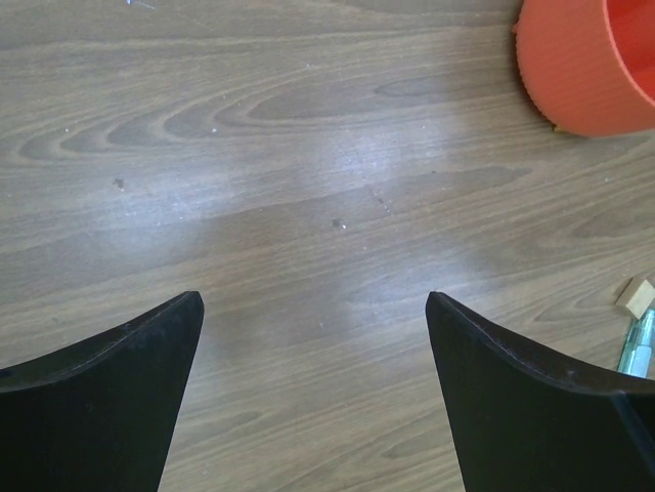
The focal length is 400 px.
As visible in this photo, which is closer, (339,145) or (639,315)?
(339,145)

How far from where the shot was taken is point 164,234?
27.1cm

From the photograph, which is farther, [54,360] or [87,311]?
[87,311]

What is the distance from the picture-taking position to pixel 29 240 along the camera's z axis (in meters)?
0.251

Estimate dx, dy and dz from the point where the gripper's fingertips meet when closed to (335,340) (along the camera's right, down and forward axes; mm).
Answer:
(10, 50, 159)

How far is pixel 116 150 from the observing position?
0.852ft

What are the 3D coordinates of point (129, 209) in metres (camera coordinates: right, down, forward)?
(-0.133, -0.027, 0.265)

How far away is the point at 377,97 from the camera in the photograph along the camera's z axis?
0.301m

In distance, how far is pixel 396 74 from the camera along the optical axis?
0.303m

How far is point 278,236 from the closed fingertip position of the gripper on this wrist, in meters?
0.148

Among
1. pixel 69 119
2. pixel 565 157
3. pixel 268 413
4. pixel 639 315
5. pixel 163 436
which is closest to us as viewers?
pixel 163 436

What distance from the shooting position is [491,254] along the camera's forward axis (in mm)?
337

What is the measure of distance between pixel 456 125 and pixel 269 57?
0.153 m

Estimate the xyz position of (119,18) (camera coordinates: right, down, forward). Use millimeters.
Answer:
(-135, -148, 254)

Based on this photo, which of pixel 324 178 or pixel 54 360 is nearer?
pixel 54 360

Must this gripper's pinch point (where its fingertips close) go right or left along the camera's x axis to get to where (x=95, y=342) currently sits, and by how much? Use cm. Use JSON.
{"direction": "left", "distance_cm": 5.1}

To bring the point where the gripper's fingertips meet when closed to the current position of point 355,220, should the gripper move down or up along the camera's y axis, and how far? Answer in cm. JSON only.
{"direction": "up", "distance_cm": 4.1}

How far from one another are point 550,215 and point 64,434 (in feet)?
1.218

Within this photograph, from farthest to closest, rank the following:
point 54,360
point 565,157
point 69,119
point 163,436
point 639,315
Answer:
point 639,315, point 565,157, point 69,119, point 163,436, point 54,360

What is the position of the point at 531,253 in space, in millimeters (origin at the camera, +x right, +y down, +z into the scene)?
(175, 2, 347)

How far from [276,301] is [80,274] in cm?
13.1

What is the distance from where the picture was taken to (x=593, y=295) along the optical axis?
0.367 m

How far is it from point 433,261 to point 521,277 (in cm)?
8.7

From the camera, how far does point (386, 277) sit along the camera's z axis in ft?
1.031

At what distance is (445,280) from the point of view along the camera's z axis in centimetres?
32.8

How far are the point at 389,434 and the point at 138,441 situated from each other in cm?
26.4

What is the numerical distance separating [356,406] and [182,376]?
0.214 meters
